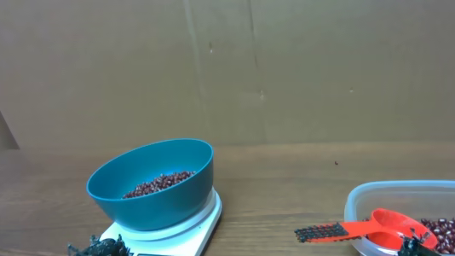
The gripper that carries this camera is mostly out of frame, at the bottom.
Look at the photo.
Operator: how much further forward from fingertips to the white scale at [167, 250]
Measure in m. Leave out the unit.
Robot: 0.185
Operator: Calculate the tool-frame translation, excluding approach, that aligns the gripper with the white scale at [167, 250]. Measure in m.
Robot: left 0.120, down 0.179
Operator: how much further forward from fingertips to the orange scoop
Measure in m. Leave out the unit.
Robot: 0.132
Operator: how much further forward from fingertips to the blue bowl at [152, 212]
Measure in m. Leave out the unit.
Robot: 0.189
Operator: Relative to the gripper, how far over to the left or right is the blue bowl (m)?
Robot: left 0.131
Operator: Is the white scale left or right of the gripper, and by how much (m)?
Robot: left 0.120
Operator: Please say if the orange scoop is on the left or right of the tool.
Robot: right
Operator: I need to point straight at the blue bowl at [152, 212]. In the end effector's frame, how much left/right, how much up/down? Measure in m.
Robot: left 0.131, down 0.124
